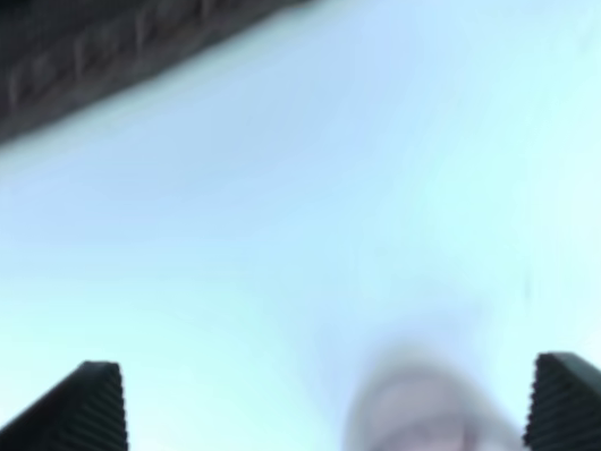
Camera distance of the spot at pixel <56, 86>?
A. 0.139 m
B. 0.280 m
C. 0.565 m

B

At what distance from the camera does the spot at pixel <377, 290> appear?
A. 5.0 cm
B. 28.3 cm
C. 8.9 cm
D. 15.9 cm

B

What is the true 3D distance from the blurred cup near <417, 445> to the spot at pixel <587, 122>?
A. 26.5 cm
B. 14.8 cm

B

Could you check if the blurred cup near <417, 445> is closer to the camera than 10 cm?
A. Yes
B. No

B

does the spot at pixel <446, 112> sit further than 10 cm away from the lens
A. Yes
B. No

A

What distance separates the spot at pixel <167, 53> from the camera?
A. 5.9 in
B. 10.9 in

B

